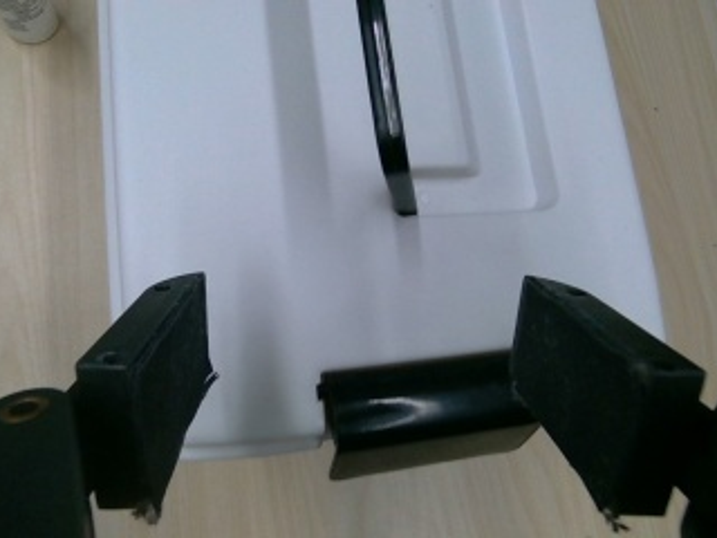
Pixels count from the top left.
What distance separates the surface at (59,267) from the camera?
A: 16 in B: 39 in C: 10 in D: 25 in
C
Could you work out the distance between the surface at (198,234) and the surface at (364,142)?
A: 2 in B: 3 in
A
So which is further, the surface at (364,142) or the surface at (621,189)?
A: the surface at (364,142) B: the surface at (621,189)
B
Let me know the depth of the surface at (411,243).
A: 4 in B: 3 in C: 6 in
C
